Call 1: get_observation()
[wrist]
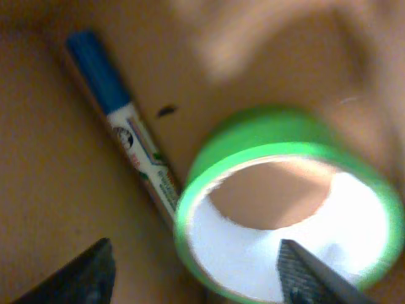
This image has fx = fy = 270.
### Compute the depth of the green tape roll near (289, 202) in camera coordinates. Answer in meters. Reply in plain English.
The distance between the lens and the green tape roll near (289, 202) is 0.17 m.

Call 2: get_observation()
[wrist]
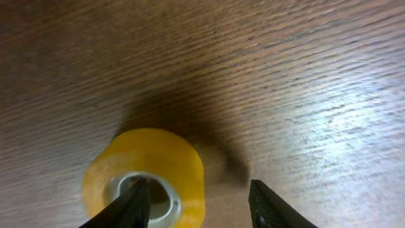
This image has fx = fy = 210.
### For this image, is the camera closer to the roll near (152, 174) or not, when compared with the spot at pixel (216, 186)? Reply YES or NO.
YES

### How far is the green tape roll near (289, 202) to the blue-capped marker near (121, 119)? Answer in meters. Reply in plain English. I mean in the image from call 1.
As the crow flies, the green tape roll near (289, 202) to the blue-capped marker near (121, 119) is 0.11 m.

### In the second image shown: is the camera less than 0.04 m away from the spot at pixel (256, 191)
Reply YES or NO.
NO

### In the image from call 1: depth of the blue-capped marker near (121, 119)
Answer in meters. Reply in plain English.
The picture puts the blue-capped marker near (121, 119) at a depth of 0.14 m.

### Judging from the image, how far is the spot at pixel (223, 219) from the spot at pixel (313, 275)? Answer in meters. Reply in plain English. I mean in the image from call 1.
The spot at pixel (223, 219) and the spot at pixel (313, 275) sit about 0.11 m from each other.

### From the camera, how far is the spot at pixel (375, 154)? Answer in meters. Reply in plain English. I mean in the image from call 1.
The range from the camera to the spot at pixel (375, 154) is 0.15 m.

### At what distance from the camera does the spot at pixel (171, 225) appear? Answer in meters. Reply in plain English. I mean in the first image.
The distance from the camera to the spot at pixel (171, 225) is 0.18 m.

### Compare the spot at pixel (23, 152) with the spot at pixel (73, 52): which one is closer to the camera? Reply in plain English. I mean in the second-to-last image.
Depth-wise, of the spot at pixel (23, 152) and the spot at pixel (73, 52), the nearer is the spot at pixel (23, 152).

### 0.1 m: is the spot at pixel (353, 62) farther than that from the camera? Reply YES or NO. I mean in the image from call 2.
NO

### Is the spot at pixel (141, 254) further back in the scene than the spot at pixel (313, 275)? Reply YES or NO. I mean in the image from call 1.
YES

